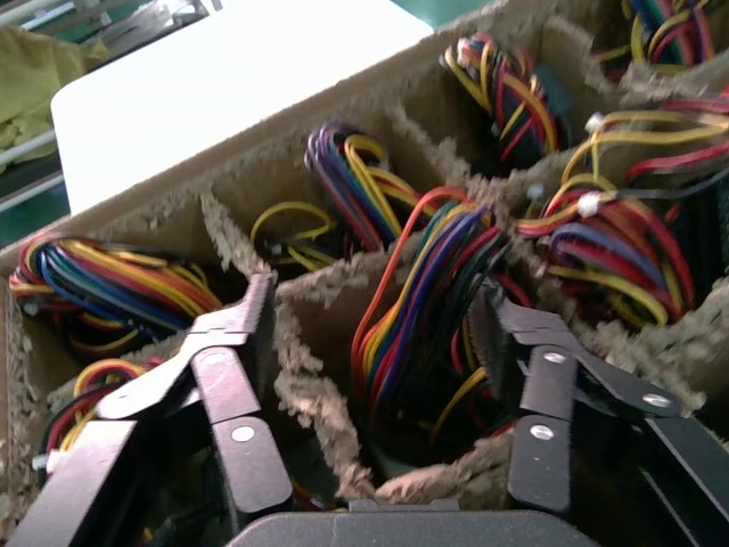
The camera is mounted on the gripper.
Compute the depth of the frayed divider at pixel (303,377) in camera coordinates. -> The depth is 176mm.
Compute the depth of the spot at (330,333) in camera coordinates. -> The depth is 202mm.
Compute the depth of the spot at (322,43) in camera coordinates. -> The depth is 775mm.
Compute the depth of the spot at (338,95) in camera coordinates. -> The depth is 238mm.
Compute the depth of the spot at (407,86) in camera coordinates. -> The depth is 247mm.
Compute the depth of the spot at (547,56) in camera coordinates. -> The depth is 260mm.
